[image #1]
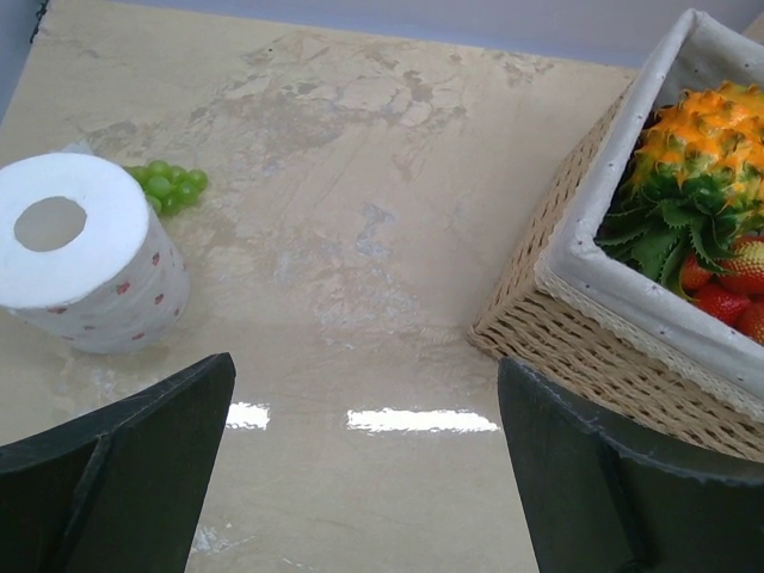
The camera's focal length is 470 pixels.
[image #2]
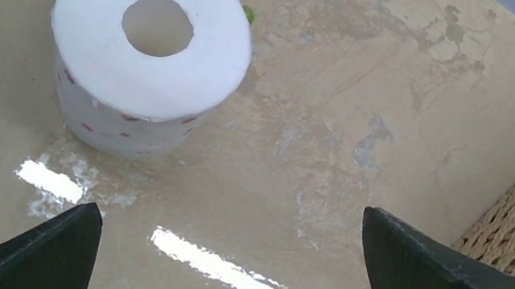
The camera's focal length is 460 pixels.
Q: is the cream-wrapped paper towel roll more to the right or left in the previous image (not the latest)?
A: left
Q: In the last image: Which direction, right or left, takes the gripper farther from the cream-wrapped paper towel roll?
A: right
